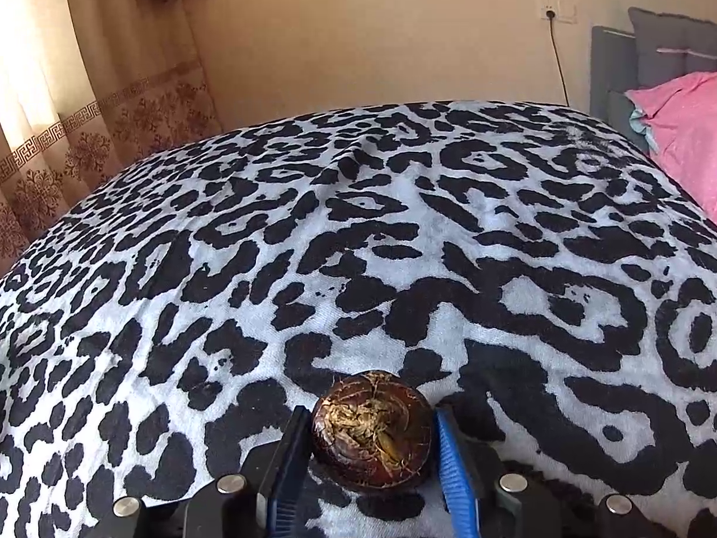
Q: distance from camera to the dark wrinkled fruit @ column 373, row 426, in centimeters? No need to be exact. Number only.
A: 10
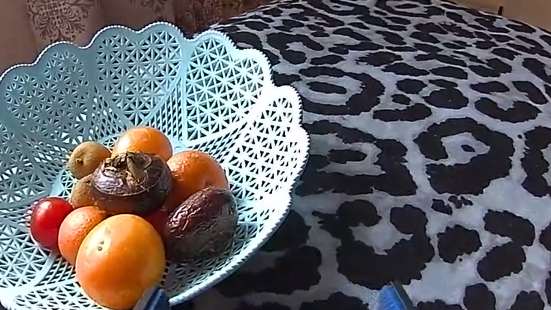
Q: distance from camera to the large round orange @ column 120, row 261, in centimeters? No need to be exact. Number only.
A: 15
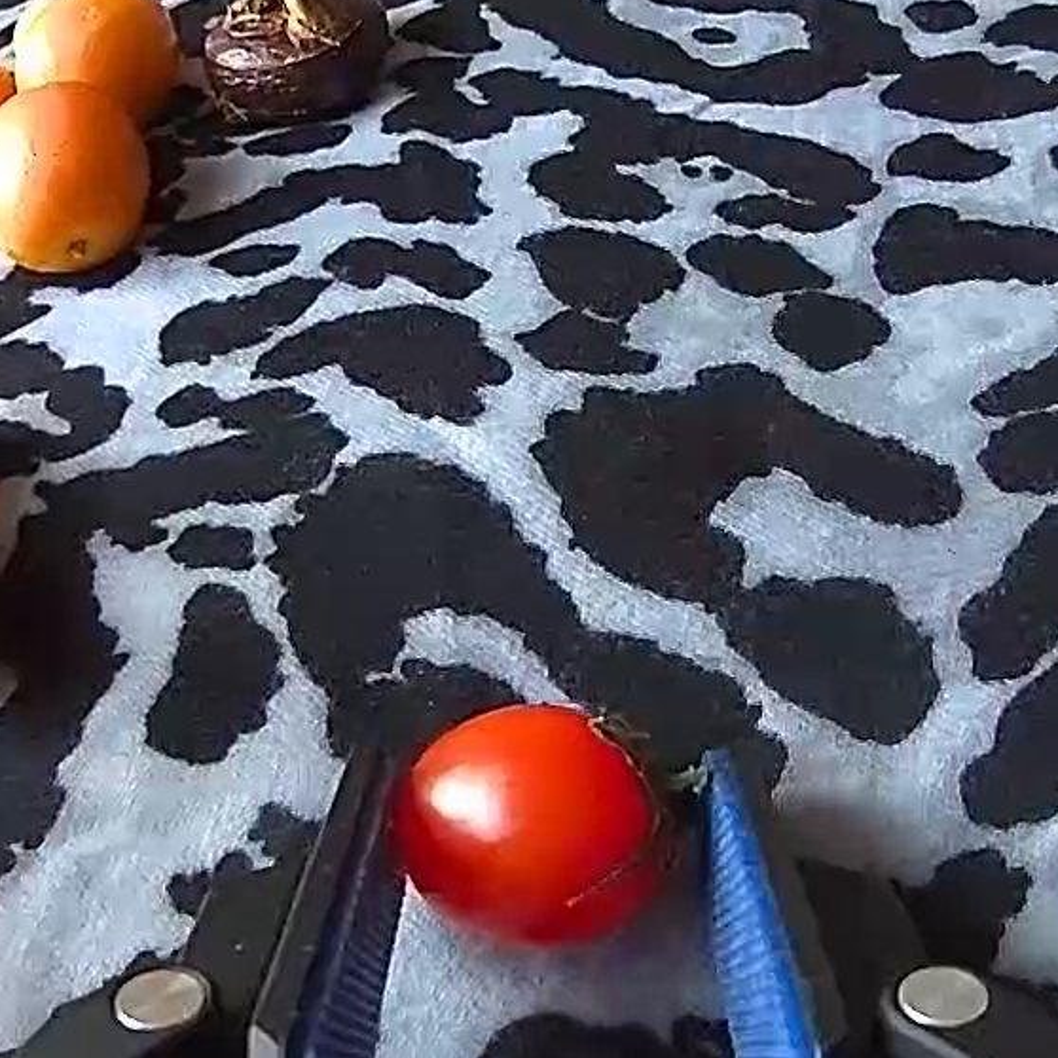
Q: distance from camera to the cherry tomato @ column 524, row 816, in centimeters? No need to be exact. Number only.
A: 11
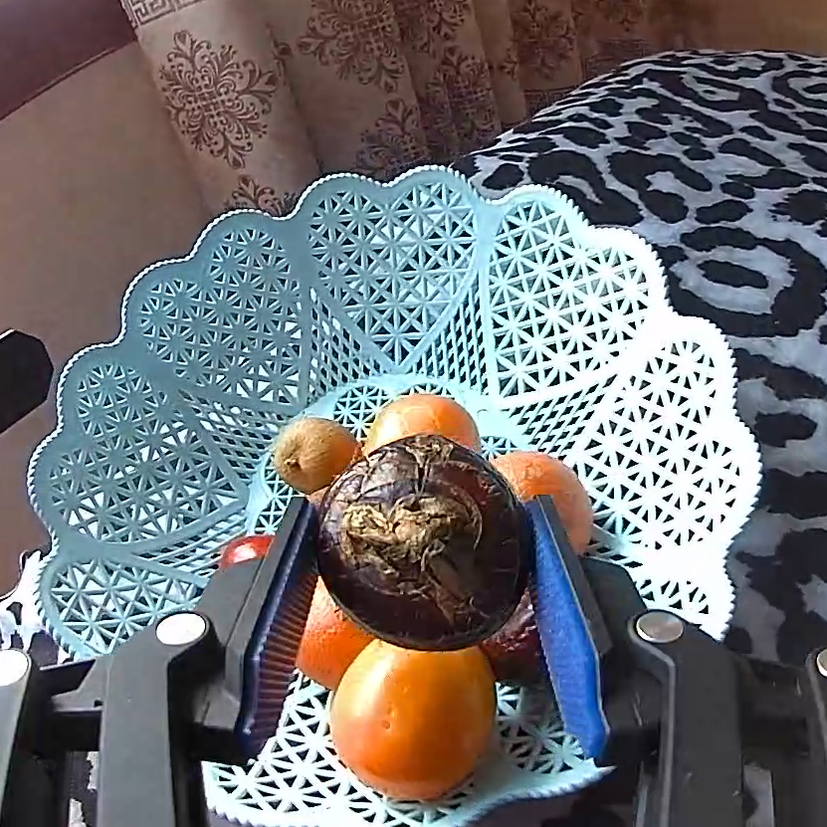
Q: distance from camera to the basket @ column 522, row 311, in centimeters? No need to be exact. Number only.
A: 22
